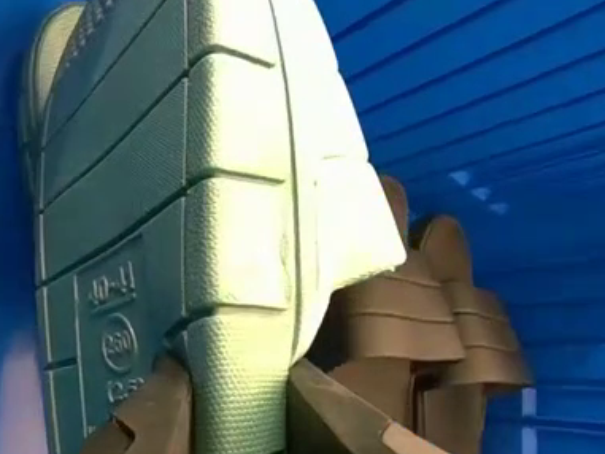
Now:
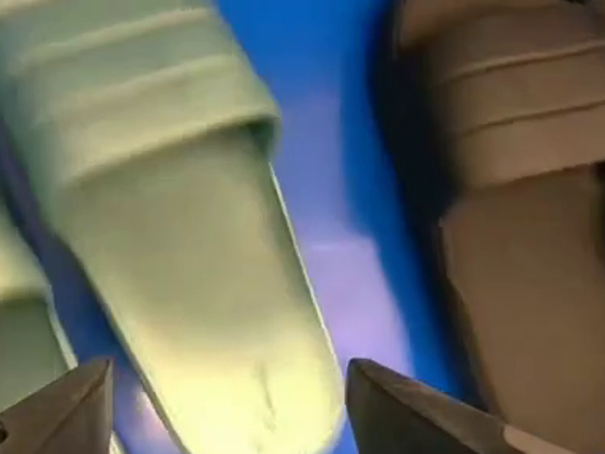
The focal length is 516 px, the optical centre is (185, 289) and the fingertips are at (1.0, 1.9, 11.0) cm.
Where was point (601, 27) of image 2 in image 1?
[432, 275]
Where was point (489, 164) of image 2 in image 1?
[378, 340]
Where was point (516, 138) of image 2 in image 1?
[391, 329]
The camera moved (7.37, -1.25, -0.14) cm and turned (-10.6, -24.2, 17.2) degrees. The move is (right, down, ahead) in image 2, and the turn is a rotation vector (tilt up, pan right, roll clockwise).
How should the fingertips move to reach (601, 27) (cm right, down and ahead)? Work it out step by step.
Match in image 1: (432, 275)
Lens distortion: small
Corrected for the turn = (432, 275) rotated by (10.6, 24.2, -17.2) degrees = (771, 3)
Shift in x = 771 - 601 = 170 px
Pixels from centre = 771 - 185 = 586 px
Depth = (focal length * move right - pixels from centre * move ahead) / shift = (516 * 7.37 - 586 * (-0.14)) / 170 = (3802.92 - (-82.04)) / 170 = 3884.96 / 170 = 22.9 cm
Right of the camera ~ 18.7 cm
Down from the camera ~ -11.8 cm
Offset = (right, down, depth) - fingertips = (18.7, -11.8, 22.9) - (1.0, 1.9, 11.0) = (17.7, -13.7, 11.9) cm
If I closed now, would that point be between the fingertips? no
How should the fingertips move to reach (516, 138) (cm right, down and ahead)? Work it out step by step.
Match in image 1: (391, 329)
Lens distortion: small
Corrected for the turn = (391, 329) rotated by (10.6, 24.2, -17.2) degrees = (710, 104)
Shift in x = 710 - 516 = 194 px
Pixels from centre = 710 - 185 = 525 px
Depth = (focal length * move right - pixels from centre * move ahead) / shift = (516 * 7.37 - 525 * (-0.14)) / 194 = (3802.92 - (-73.5)) / 194 = 3876.42 / 194 = 20.0 cm
Right of the camera ~ 13.1 cm
Down from the camera ~ -5.9 cm
Offset = (right, down, depth) - fingertips = (13.1, -5.9, 20.0) - (1.0, 1.9, 11.0) = (12.1, -7.8, 9.0) cm
If I closed now, would that point be between the fingertips? no
